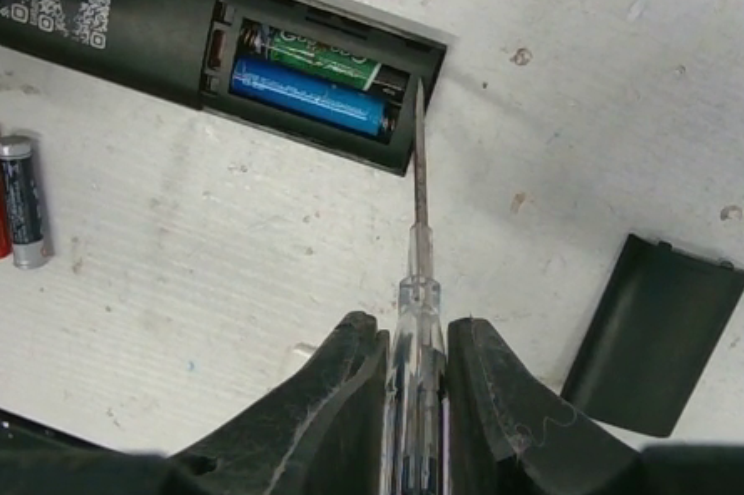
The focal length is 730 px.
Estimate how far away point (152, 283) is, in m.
0.243
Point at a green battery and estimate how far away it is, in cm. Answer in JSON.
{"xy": [315, 56], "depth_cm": 19.5}
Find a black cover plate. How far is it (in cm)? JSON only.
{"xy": [654, 331], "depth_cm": 22.6}
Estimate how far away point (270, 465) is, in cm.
7.0
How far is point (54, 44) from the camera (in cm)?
19.8
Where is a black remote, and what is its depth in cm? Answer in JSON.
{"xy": [144, 10], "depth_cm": 19.0}
